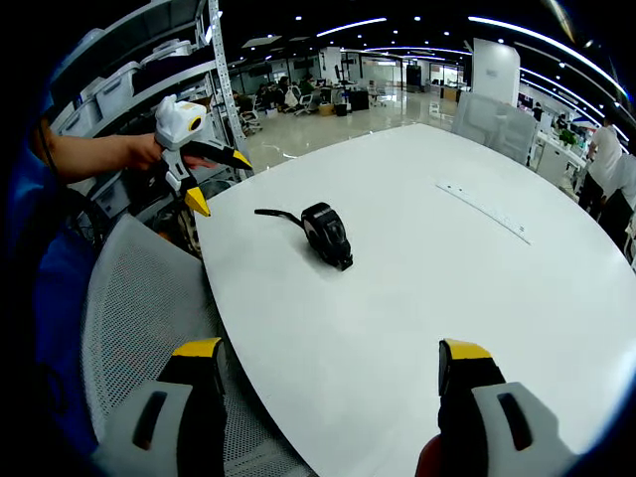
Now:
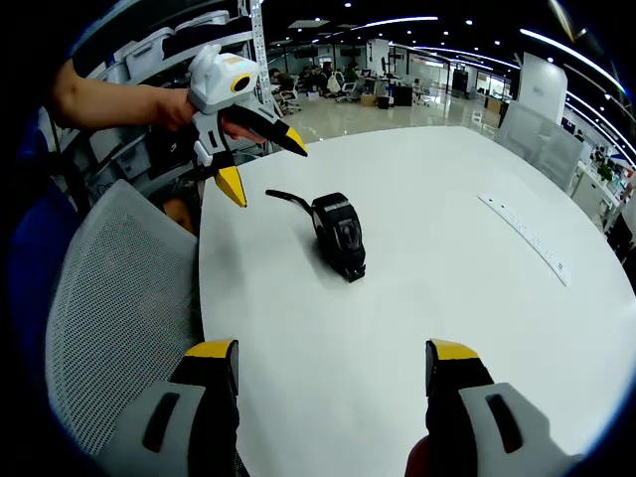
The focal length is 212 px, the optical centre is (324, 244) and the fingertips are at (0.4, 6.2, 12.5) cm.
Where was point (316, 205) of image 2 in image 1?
[306, 214]
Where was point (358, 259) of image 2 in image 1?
[345, 251]
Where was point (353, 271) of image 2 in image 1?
[343, 261]
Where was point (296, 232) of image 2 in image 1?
[288, 239]
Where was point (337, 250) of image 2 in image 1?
[329, 247]
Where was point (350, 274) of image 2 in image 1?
[341, 264]
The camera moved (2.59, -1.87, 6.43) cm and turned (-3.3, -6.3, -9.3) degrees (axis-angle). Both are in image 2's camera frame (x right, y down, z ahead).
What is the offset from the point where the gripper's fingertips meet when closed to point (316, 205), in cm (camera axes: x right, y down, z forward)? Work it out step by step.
In image 1: (306, 214)
Lens distortion: small
Corrected for the turn = (306, 214) rotated by (3.3, 6.3, 9.3) degrees = (335, 201)
Shift in x = 335 - 316 = 19 px
Pixels from centre = 335 - 324 = 11 px
Depth = (focal length * move right - pixels from centre * move ahead) / shift = (212 * 2.59 - 11 * 6.43) / 19 = (549.08 - 70.73) / 19 = 478.35 / 19 = 25.2 cm
Right of the camera = (x - centre x) * depth / focal length = (316 - 324) * 25.2 / 212 = -1.0 cm
Down from the camera = (y - centre y) * depth / focal length = (205 - 244) * 25.2 / 212 = -4.6 cm
Offset = (right, down, depth) - fingertips = (-1.0, -4.6, 25.2) - (0.4, 6.2, 12.5) = (-1.4, -10.8, 12.7) cm
Would closing now pinch that exact spot? no
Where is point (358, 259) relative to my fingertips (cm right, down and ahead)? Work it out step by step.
In image 1: (345, 251)
Lens distortion: small
Corrected for the turn = (345, 251) rotated by (3.3, 6.3, 9.3) degrees = (368, 244)
Shift in y = 244 - 259 = -15 px
Pixels from centre = 244 - 244 = 0 px
Depth = (focal length * move down - pixels from centre * move ahead) / shift = (212 * (-1.87) - 0 * 6.43) / (-15) = (-396.44 - 0) / (-15) = -396.44 / (-15) = 26.4 cm
Right of the camera = (x - centre x) * depth / focal length = (358 - 324) * 26.4 / 212 = 4.2 cm
Down from the camera = (y - centre y) * depth / focal length = (259 - 244) * 26.4 / 212 = 1.9 cm
Offset = (right, down, depth) - fingertips = (4.2, 1.9, 26.4) - (0.4, 6.2, 12.5) = (3.8, -4.3, 13.9) cm
Would closing now pinch that exact spot? no
